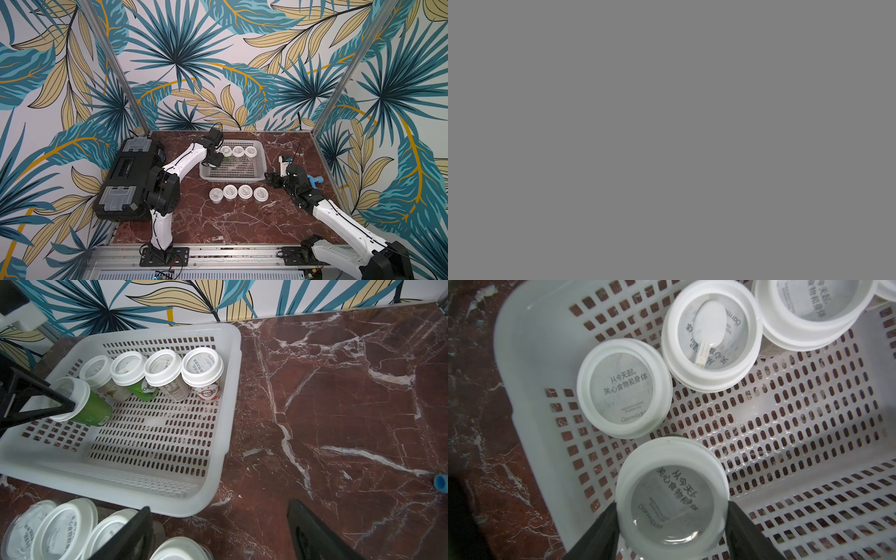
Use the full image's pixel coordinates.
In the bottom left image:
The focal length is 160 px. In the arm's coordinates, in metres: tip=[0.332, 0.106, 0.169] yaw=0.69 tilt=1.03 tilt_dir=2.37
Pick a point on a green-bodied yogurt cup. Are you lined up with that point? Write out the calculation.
Green-bodied yogurt cup: pixel (96, 410)
Spot straight below the gripper: (240, 516)
Error right in the image ≈ -0.242 m
Error up in the image ≈ 0.151 m
Image right, in the arm's axes = (cos(yaw), sin(yaw)) = (cos(0.69), sin(0.69)) = (0.771, 0.637)
Image up, in the arm's axes = (-sin(yaw), cos(yaw)) = (-0.637, 0.771)
Move = error right × image right + error up × image up = -0.242 × (0.771, 0.637) + 0.151 × (-0.637, 0.771) = (-0.283, -0.038) m
Target = tip + move = (0.332, 0.106) + (-0.283, -0.038) = (0.049, 0.068) m
Length of the move = √((-0.283)² + (-0.038)²) = 0.286 m
Lined up (within 0.02 m)? 0.286 ≥ 0.02, so no
